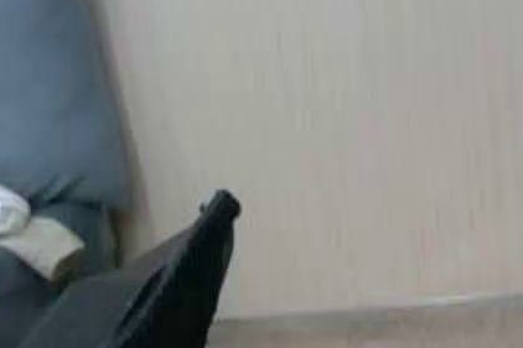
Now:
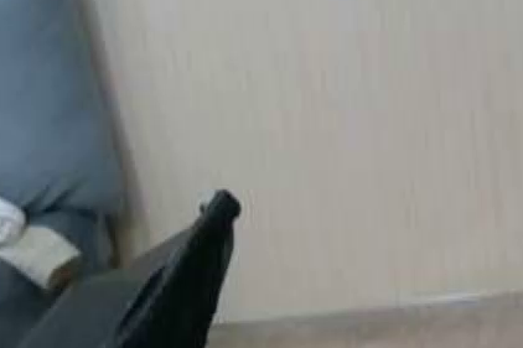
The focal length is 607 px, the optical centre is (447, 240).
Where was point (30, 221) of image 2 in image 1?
[35, 211]
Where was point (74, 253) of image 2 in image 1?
[79, 245]
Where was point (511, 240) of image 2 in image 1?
[512, 244]
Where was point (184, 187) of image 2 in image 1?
[187, 184]
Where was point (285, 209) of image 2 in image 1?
[289, 207]
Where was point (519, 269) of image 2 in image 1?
[520, 272]
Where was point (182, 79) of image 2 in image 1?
[188, 75]
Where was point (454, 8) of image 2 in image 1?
[460, 12]
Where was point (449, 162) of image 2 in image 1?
[452, 165]
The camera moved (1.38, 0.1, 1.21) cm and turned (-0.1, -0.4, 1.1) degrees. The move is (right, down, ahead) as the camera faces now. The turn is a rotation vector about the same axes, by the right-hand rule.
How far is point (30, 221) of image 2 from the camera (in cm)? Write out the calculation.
In image 1: (35, 211)
Lens distortion: small, but non-square pixels can throw off triangulation
Depth ~ 116.1 cm
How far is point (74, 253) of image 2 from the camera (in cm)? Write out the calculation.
In image 1: (79, 245)
Lens distortion: small
Without the rotation = (79, 245) rotated by (0.1, 0.4, -1.1) degrees = (85, 251)
Parallax in x = 85 - 74 = 11 px
Pixels from centre = 85 - 447 = -362 px
Depth = (focal length * move right - pixels from centre * move ahead) / parallax = (607 * 1.38 - (-362) * 1.21) / 11 = (837.66 - (-438.02)) / 11 = 1275.68 / 11 = 116.0 cm
